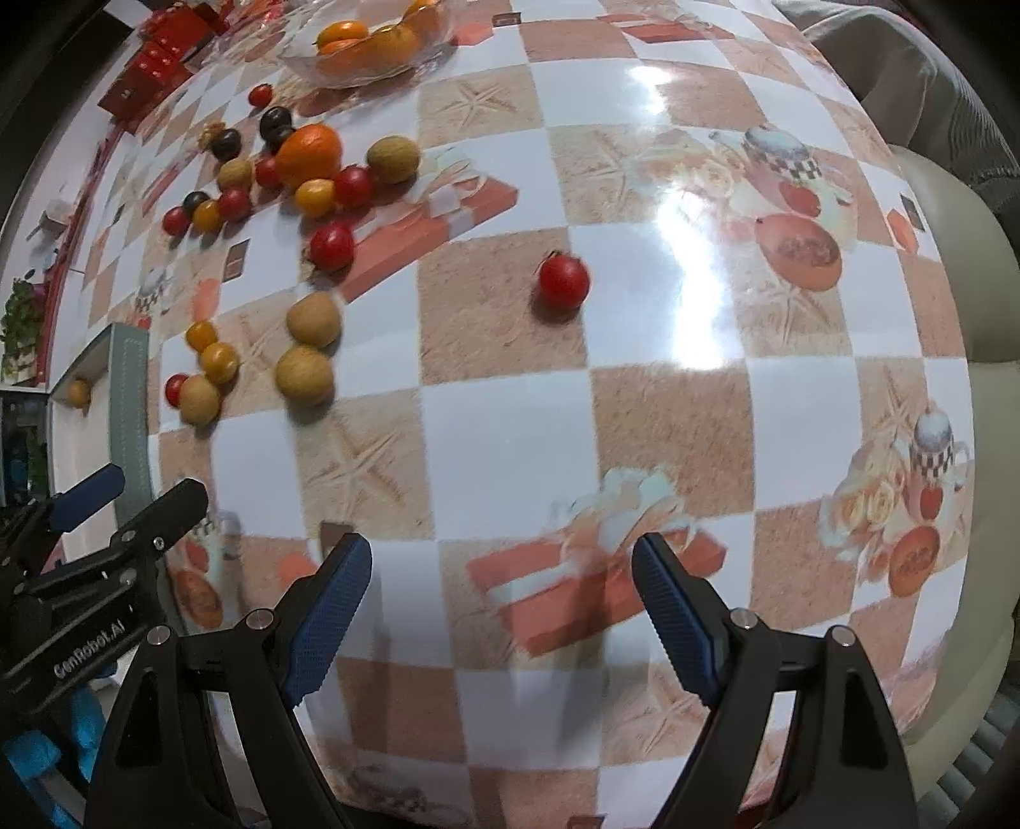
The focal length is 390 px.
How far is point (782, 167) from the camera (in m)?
0.129
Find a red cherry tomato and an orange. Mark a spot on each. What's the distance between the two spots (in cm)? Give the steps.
Red cherry tomato: at (565, 280), depth: about 13.4 cm
Orange: at (310, 154), depth: about 14.3 cm
Gap in the image plane: about 14.7 cm
Depth gap = 14.3 - 13.4 = 0.9 cm
Straight-line distance = sqrt(gap in the image plane^2 + depth gap^2) = sqrt(14.7^2 + 0.9^2) = 14.7 cm
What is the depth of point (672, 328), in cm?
14.2
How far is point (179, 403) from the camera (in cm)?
15.8
